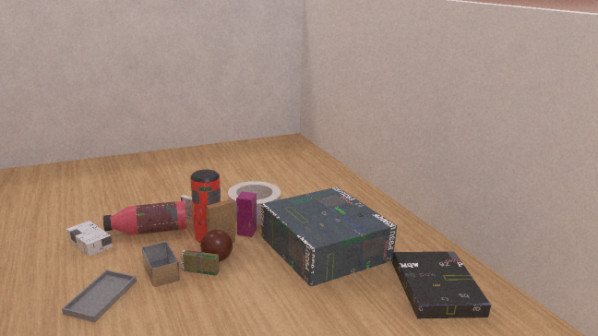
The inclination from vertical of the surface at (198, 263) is 0 degrees.
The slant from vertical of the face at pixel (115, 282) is 90 degrees.
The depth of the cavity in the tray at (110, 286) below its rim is 0.8 centimetres.
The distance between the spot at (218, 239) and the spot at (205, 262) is 4.5 centimetres.
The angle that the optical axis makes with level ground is 22 degrees.
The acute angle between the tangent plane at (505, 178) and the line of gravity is 0 degrees.
